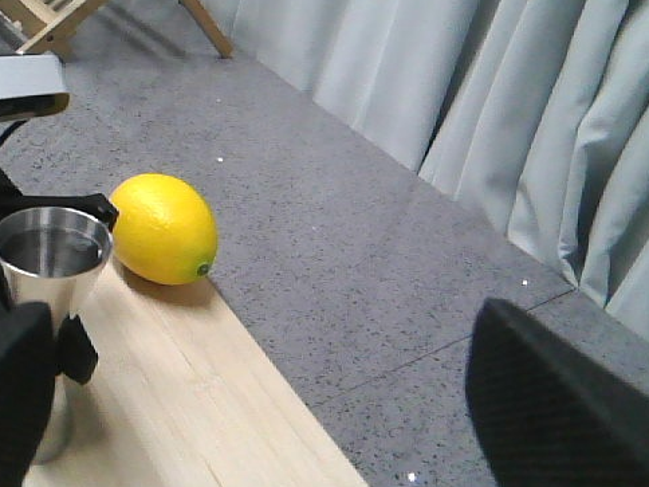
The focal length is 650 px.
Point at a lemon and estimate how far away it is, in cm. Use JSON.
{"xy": [166, 238], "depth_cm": 39.9}
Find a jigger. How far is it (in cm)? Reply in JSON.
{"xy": [52, 248], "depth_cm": 27.7}
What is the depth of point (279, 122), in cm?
76.0
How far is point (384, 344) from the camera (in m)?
0.470
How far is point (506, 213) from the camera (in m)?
0.667
